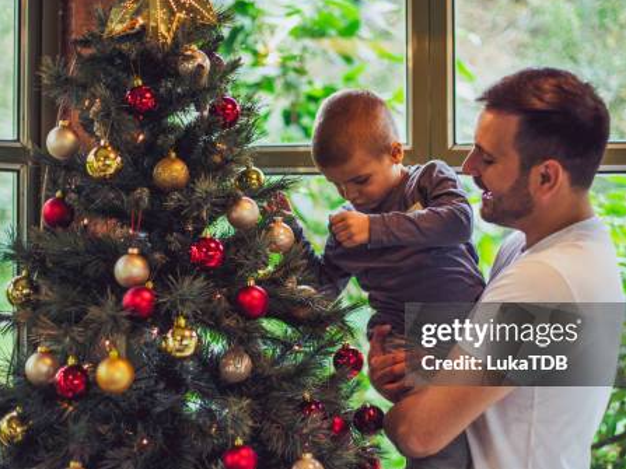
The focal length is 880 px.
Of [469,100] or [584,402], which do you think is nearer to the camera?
[584,402]

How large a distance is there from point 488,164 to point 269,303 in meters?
0.50

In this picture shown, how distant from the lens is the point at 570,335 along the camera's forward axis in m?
1.63

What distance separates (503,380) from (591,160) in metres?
0.45

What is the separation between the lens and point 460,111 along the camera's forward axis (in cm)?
233

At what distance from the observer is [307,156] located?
2.33 m

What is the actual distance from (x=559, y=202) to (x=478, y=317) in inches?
10.7

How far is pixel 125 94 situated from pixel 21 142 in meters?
0.74

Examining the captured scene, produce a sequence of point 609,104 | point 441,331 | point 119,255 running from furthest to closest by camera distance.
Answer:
point 609,104
point 441,331
point 119,255

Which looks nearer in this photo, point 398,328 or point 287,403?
point 287,403

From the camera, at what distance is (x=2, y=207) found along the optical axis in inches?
85.8

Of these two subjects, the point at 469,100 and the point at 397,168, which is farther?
the point at 469,100

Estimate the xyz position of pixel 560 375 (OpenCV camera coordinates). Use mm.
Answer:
(458, 261, 1609)

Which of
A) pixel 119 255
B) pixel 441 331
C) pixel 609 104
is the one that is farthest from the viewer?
pixel 609 104

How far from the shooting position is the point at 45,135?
224 cm

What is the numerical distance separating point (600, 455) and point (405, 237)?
97 cm

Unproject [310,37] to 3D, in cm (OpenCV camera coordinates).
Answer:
(-1, -60, 270)

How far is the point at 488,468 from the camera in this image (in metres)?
1.66

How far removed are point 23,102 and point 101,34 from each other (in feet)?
2.27

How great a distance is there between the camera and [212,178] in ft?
5.15

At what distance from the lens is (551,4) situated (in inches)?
92.0

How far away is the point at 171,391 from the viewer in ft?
5.07

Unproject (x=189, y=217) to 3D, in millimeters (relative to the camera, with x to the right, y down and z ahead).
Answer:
(-214, -29, 1532)
